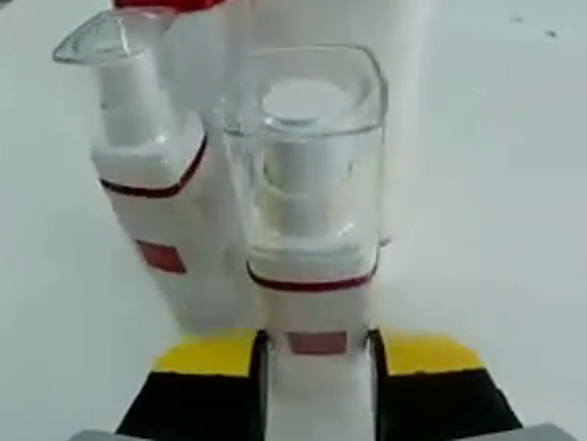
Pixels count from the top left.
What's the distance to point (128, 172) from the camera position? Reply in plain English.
Point (128, 172) lies at roughly 11.0 cm from the camera.
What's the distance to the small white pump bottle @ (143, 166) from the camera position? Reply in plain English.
The small white pump bottle @ (143, 166) lies at roughly 10.7 cm from the camera.
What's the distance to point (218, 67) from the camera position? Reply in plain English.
Point (218, 67) lies at roughly 10.7 cm from the camera.
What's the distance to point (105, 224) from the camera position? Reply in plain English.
Point (105, 224) lies at roughly 21.3 cm from the camera.
